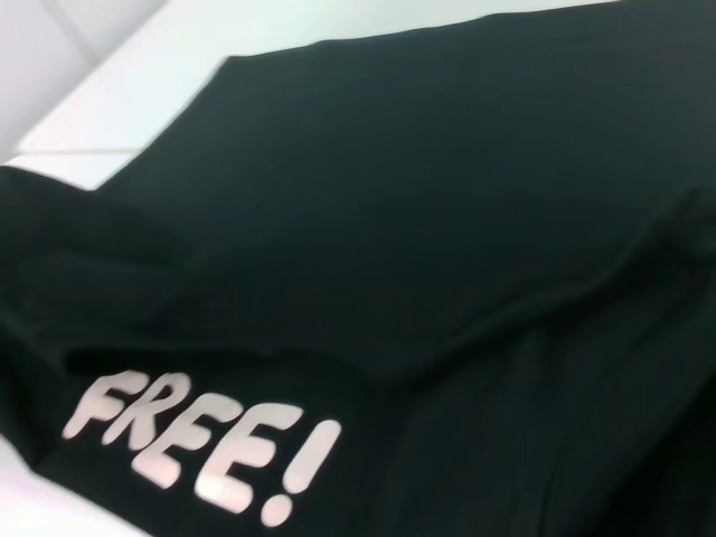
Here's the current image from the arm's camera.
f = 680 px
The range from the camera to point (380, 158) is 44.8 centimeters.
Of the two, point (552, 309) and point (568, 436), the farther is point (552, 309).
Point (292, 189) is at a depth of 46.3 centimeters.
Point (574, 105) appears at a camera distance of 40.4 centimeters.
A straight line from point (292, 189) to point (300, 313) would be 12.5 centimeters long.
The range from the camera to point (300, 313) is 36.6 centimeters.
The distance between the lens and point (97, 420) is 36.1 centimeters.
